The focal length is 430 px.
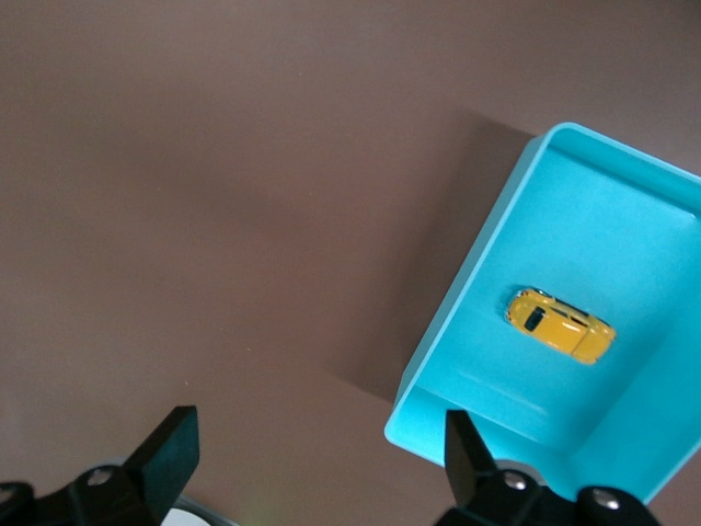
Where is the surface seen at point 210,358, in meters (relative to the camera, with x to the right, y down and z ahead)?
(-0.182, 0.120, 0.539)

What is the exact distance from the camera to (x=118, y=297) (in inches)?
21.13

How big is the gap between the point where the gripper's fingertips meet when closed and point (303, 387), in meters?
0.377

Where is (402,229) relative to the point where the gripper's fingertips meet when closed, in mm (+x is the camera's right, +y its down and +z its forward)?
(63, -97, 284)

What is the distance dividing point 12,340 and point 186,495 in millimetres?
332

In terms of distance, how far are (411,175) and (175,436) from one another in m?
0.351

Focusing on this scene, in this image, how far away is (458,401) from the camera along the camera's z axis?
0.493m

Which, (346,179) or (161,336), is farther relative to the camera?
(161,336)

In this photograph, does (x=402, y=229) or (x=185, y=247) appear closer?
(x=402, y=229)

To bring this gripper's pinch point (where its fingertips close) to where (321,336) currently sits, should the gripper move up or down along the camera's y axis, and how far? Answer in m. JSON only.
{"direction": "down", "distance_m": 0.025}

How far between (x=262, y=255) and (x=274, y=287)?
40 millimetres

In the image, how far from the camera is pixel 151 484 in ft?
0.379

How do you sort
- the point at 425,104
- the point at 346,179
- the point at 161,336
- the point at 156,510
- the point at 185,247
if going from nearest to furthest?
1. the point at 156,510
2. the point at 425,104
3. the point at 346,179
4. the point at 185,247
5. the point at 161,336

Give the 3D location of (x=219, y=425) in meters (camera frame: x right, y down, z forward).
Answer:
(-0.180, 0.217, 0.568)

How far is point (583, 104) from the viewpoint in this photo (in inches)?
15.13

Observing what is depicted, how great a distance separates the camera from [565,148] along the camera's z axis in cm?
38.8

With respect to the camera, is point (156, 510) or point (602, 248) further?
point (602, 248)

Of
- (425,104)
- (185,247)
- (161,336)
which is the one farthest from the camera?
(161,336)

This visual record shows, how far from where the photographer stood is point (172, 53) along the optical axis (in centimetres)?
43.6

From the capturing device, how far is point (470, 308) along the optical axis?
459 millimetres

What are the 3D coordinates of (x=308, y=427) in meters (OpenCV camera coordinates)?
(-0.058, 0.209, 0.543)

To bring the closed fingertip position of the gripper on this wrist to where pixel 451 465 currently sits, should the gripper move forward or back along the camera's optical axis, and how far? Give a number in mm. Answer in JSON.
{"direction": "back", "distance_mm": 28}

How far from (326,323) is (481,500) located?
0.402 meters

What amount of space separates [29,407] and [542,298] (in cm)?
72.2

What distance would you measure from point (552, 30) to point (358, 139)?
0.198 metres

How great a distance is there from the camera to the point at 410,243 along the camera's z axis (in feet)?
1.478

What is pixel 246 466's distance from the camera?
580 mm
